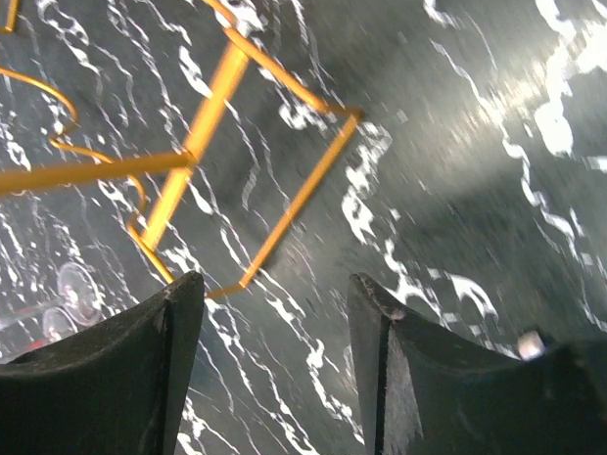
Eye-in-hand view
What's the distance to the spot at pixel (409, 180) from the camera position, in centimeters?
approximately 22.9 centimeters

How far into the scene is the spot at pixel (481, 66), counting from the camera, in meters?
approximately 0.200 meters

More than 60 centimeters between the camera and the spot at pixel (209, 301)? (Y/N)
N

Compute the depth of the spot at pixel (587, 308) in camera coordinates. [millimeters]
approximately 198 millimeters

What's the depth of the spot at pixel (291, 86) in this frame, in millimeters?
approximately 203 millimeters

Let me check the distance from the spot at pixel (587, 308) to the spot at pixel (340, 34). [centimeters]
approximately 18.5 centimeters

